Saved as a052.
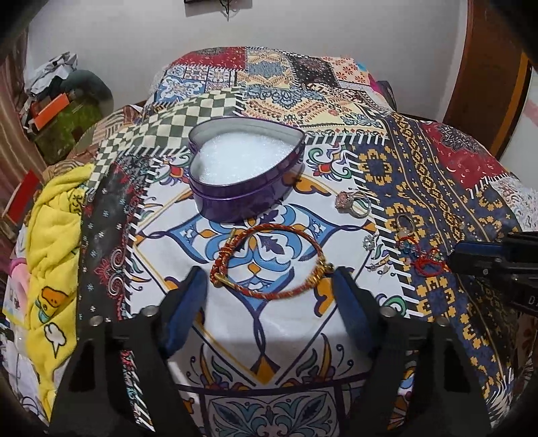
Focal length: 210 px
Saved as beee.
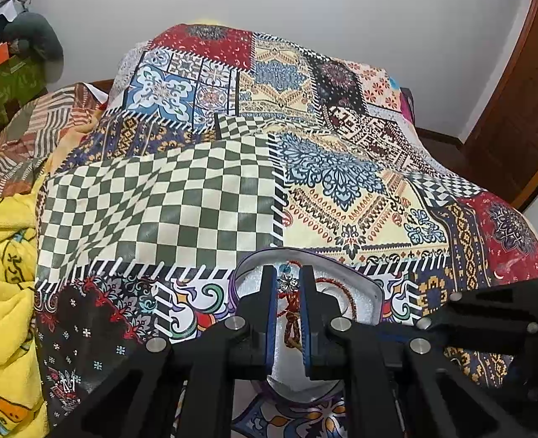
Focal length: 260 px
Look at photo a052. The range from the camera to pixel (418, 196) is 17.5 centimeters.
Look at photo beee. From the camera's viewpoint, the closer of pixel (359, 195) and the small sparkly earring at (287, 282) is the small sparkly earring at (287, 282).
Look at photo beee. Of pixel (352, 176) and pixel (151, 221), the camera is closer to pixel (151, 221).
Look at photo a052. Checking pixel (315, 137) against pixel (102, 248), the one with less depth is pixel (102, 248).
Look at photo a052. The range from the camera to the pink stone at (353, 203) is 16.0 centimeters.
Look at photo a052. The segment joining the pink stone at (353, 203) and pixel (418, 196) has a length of 8.8 centimeters.
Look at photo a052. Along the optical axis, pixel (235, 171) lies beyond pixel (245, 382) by 6.9 centimeters.
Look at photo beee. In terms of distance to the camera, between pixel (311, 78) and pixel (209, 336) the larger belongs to pixel (311, 78).
